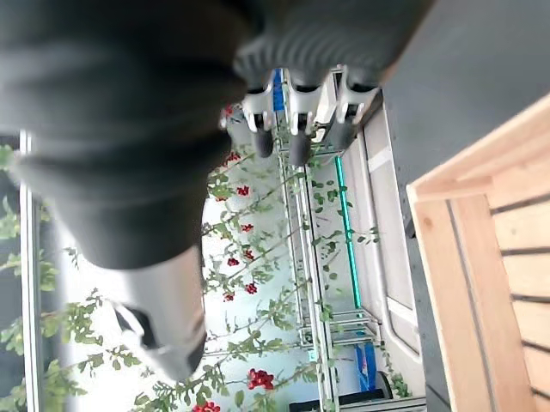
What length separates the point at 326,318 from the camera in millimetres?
800

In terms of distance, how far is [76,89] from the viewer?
0.160 ft

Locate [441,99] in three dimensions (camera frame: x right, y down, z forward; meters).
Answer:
(0.287, -0.192, 0.436)

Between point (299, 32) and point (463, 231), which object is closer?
point (299, 32)

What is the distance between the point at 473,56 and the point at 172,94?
47.9cm

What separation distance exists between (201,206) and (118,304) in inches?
1.57

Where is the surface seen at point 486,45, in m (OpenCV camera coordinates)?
(0.286, -0.223, 0.342)

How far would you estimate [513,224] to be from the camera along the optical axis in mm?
298

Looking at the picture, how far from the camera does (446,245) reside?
32.2 cm

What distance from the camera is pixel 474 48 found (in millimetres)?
361

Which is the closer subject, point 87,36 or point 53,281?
point 87,36

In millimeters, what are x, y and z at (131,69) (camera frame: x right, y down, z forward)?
(-24, -27, 49)

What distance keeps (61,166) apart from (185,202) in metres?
0.027

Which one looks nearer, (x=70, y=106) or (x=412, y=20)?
(x=70, y=106)

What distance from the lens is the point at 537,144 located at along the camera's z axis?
0.741 feet

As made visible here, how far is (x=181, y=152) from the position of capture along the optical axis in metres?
0.062

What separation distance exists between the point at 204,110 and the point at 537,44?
0.404 meters

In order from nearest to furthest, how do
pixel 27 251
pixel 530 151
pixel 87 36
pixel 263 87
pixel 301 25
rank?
1. pixel 87 36
2. pixel 301 25
3. pixel 263 87
4. pixel 530 151
5. pixel 27 251

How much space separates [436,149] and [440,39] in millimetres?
171

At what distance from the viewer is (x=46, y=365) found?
855 millimetres

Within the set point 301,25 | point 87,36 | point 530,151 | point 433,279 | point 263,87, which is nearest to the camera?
point 87,36

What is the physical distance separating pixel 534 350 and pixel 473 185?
189 mm

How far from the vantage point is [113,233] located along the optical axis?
68 mm
